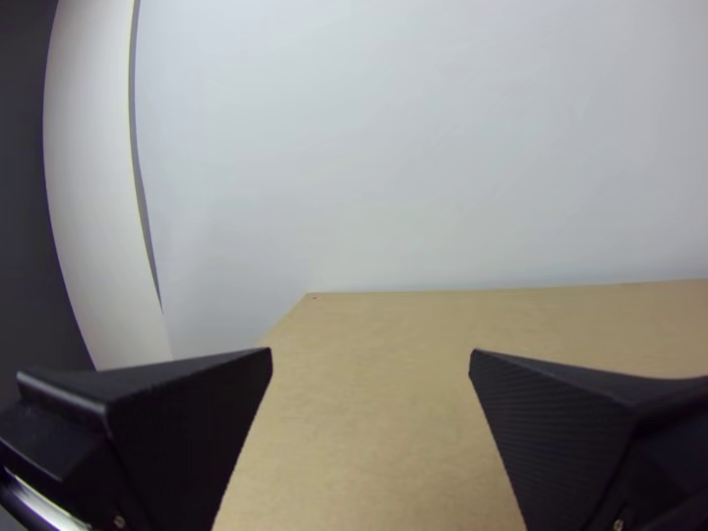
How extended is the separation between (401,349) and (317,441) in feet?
0.554

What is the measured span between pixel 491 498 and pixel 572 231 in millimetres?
474

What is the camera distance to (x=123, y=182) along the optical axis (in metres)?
0.667

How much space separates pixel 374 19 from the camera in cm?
45.9

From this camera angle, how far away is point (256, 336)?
2.249 feet

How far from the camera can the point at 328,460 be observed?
236 millimetres

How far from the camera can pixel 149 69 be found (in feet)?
1.865

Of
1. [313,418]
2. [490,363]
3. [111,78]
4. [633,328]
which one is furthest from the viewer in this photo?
[111,78]

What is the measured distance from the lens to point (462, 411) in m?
0.272

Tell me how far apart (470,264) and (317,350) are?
296mm

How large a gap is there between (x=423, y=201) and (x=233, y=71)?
0.429 meters

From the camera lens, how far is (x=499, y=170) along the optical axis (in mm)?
495

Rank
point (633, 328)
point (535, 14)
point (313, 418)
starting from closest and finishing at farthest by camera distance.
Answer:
point (313, 418), point (633, 328), point (535, 14)

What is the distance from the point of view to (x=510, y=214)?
20.07 inches

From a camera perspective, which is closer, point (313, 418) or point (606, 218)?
point (313, 418)

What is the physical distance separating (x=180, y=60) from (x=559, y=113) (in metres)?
0.729

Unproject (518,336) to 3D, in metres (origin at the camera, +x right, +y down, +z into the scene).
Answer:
(0.203, 0.088, 0.380)

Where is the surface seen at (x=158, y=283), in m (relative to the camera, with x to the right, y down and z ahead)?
(-0.466, 0.042, 0.716)

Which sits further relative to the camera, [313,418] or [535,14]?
[535,14]

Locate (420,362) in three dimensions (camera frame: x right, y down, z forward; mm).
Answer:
(73, 108, 362)

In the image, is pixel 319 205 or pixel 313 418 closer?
pixel 313 418

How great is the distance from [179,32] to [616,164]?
89.4 cm

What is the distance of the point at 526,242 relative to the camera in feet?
1.693
